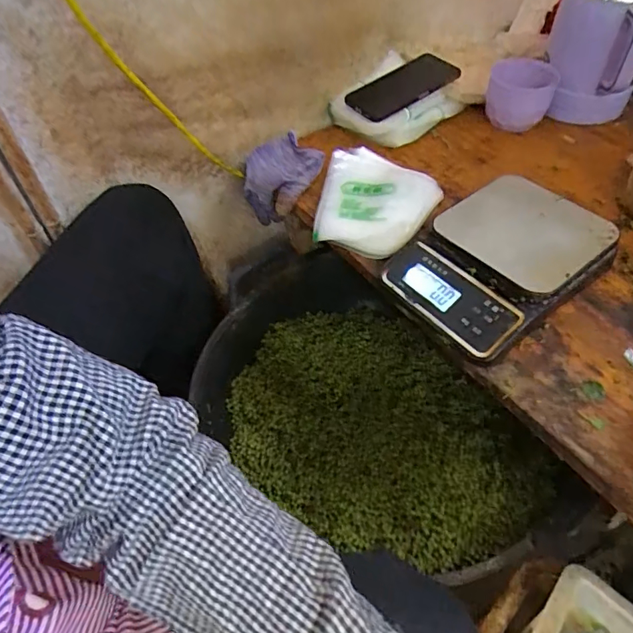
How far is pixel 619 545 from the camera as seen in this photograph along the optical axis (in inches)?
30.24

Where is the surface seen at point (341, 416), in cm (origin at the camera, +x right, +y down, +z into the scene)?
(3.4, 13.7, 66.3)

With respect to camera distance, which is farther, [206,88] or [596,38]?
[596,38]

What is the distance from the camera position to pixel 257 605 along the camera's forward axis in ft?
0.838

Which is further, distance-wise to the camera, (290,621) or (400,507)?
(400,507)

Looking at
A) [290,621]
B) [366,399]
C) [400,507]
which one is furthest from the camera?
[366,399]

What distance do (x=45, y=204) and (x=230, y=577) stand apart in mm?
486

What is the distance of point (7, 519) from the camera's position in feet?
0.803

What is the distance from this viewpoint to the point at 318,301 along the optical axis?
29.66 inches

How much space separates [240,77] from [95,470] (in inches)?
21.35

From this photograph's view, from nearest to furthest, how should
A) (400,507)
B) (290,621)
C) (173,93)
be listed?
1. (290,621)
2. (400,507)
3. (173,93)

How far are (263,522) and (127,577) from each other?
0.263ft

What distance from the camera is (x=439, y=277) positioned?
1.636ft

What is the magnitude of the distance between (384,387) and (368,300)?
14.1 cm

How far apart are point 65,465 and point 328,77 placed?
644mm

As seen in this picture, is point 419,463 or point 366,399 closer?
point 419,463

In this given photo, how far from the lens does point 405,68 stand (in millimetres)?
728

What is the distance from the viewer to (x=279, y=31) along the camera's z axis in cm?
61.5

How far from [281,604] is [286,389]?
0.431 m

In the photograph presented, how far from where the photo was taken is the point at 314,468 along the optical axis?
629mm

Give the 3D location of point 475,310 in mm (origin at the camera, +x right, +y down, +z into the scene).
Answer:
(156, -6, 473)

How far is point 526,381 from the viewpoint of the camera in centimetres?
44.9

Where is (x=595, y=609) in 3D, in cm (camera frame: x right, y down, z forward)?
(25.7, 27.0, 44.6)
